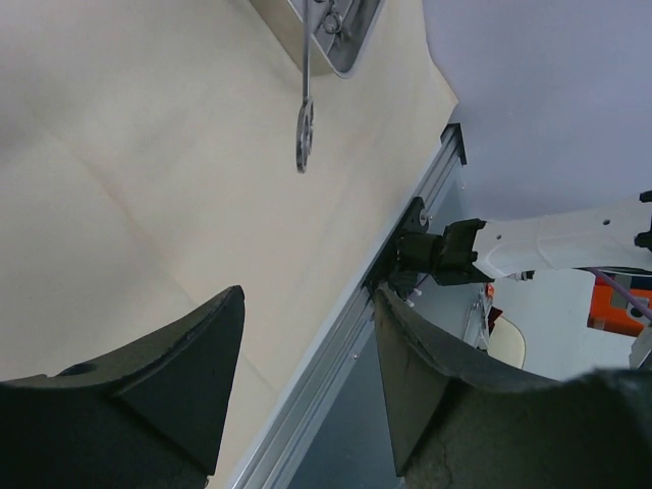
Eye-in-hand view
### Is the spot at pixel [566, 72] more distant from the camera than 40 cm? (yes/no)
Yes

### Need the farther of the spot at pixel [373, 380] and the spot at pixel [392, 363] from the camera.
spot at pixel [373, 380]

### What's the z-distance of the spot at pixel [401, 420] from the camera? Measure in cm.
9.8

